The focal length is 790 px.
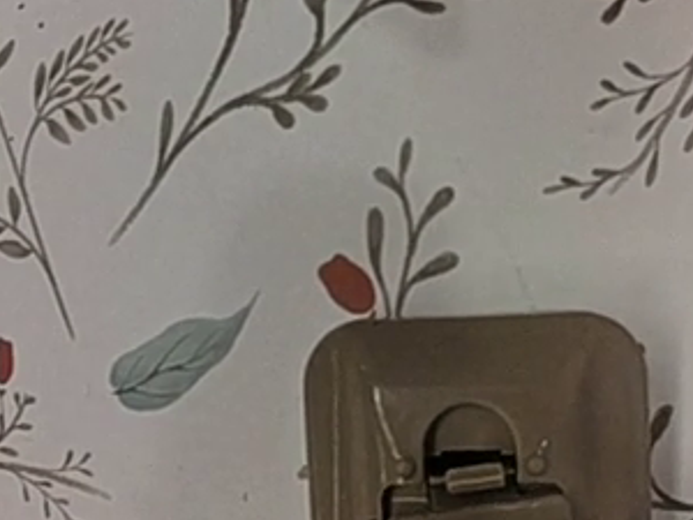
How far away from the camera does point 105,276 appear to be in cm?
13.8

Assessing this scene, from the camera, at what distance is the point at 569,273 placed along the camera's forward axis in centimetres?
12.0

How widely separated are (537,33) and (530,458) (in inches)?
2.70

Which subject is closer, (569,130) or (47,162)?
(569,130)

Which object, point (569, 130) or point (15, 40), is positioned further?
point (15, 40)

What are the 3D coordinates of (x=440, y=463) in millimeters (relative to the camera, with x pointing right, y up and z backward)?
(12, -27, -100)

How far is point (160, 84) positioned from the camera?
138mm

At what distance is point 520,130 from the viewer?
123mm

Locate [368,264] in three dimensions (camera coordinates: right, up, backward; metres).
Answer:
(0.004, -0.001, -0.128)

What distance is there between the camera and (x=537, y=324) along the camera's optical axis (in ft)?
0.344

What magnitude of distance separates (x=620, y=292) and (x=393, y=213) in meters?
0.038

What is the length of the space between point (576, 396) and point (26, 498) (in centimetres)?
10.4

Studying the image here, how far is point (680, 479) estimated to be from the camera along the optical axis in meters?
0.115

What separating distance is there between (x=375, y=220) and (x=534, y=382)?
0.040 meters

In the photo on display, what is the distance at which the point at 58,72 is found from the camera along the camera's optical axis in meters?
0.143

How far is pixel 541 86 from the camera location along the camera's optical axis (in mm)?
123

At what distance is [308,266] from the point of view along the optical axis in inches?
5.11

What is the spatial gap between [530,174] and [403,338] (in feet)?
0.118

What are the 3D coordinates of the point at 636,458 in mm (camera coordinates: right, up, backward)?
(38, -28, -99)

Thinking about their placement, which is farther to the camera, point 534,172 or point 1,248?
point 1,248

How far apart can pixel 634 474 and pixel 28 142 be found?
0.121m
